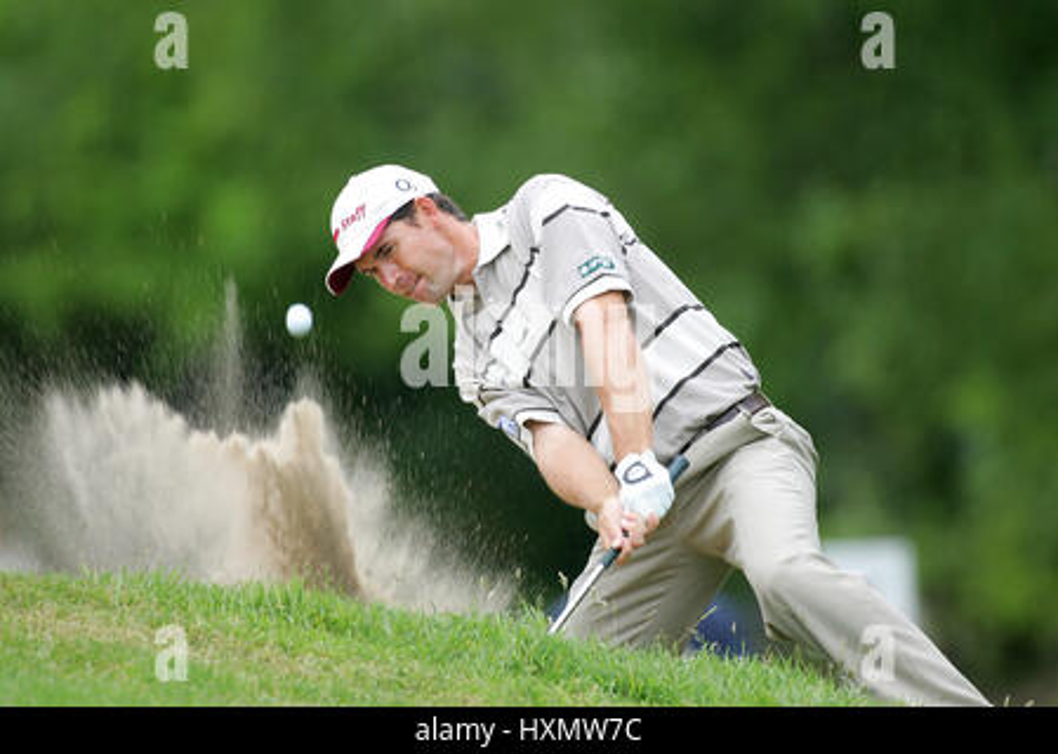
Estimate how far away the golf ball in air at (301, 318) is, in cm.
1554.7
